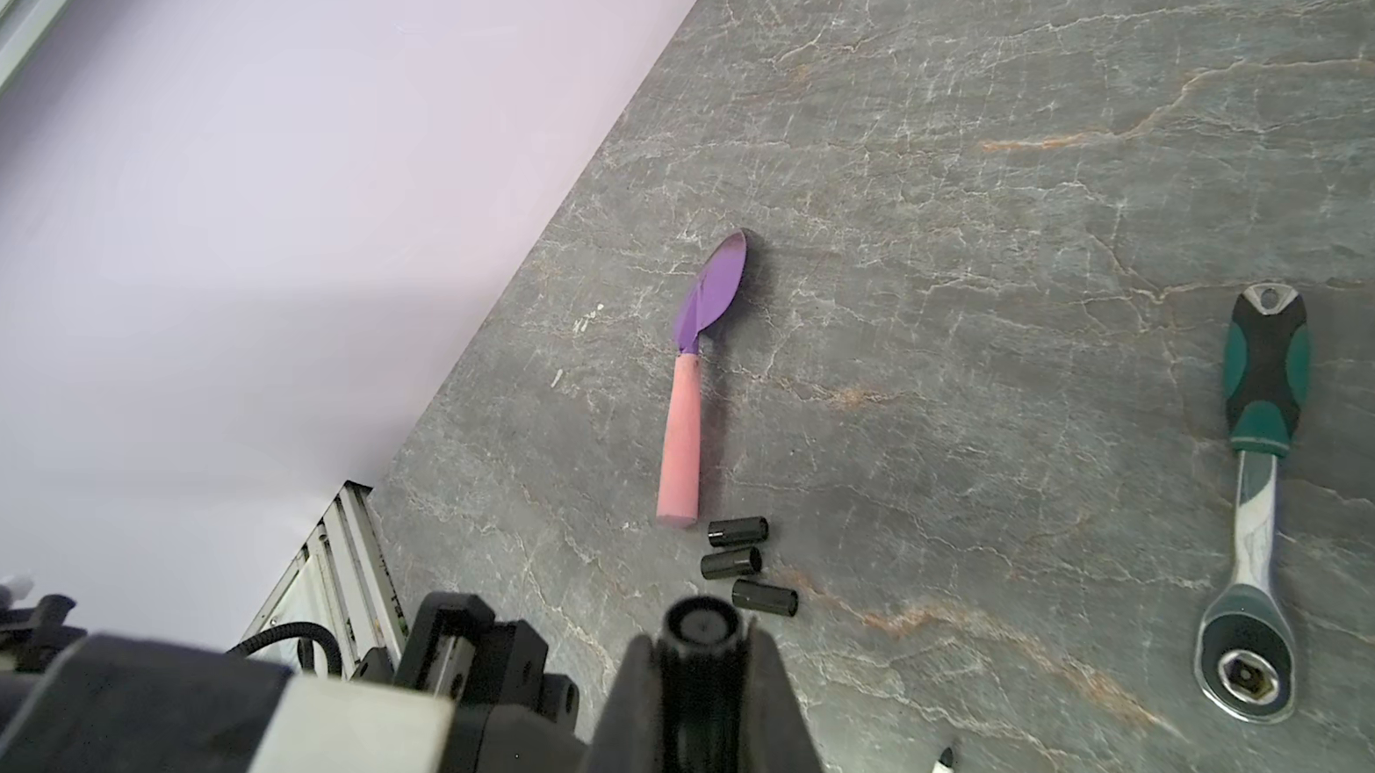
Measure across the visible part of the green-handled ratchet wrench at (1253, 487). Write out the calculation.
True size: about 15.5 cm
Opposite edges: (1243, 720), (1262, 283)
Size in pixels = sqrt((1262 - 1243)^2 + (720 - 283)^2) = 437 px
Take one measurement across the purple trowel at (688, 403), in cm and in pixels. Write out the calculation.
True size: about 19.2 cm
Opposite edges: (666, 524), (718, 246)
Size in pixels = sqrt((718 - 666)^2 + (524 - 246)^2) = 283 px
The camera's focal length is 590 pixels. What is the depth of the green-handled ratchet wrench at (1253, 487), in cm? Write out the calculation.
Distance = focal length * true size / size in pixels = 590 * 15.5 / 437 = 20.9 cm
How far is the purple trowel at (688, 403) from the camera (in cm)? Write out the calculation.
Distance = focal length * true size / size in pixels = 590 * 19.2 / 283 = 40.0 cm
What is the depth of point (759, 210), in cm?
45.1
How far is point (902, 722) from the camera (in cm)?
26.1
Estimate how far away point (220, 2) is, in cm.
45.3
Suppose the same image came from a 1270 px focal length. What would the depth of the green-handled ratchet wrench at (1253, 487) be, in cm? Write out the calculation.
Distance = focal length * true size / size in pixels = 1270 * 15.5 / 437 = 45.0 cm
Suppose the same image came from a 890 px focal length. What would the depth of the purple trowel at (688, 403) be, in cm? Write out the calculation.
Distance = focal length * true size / size in pixels = 890 * 19.2 / 283 = 60.4 cm
